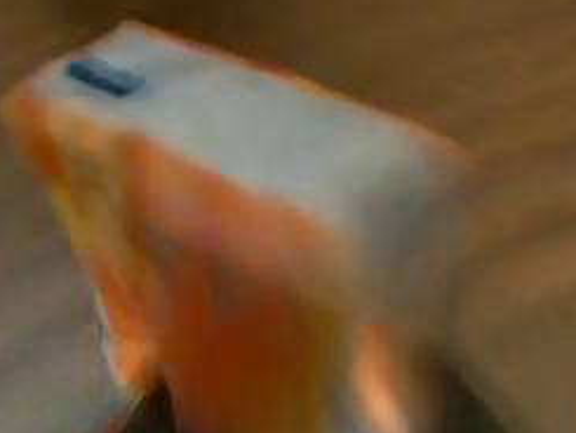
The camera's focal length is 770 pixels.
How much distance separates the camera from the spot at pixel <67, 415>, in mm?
188
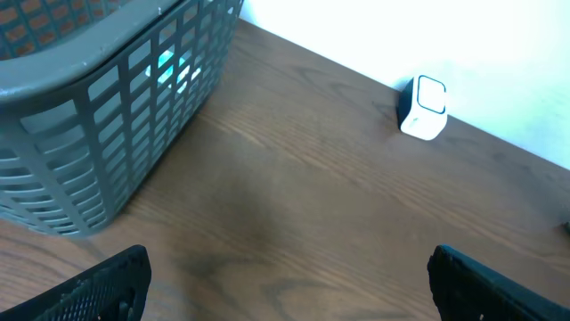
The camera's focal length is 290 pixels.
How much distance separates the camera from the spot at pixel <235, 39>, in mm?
639
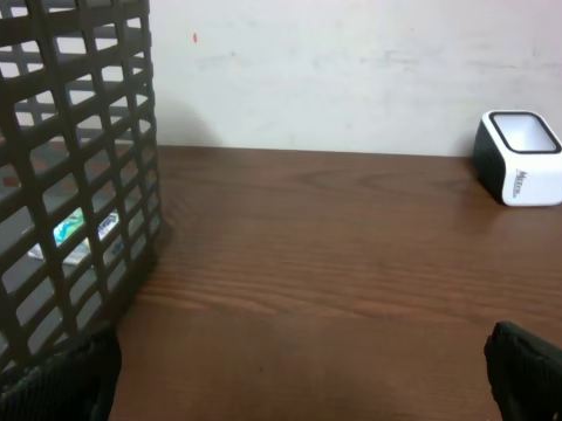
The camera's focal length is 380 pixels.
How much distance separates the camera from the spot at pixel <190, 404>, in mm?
256
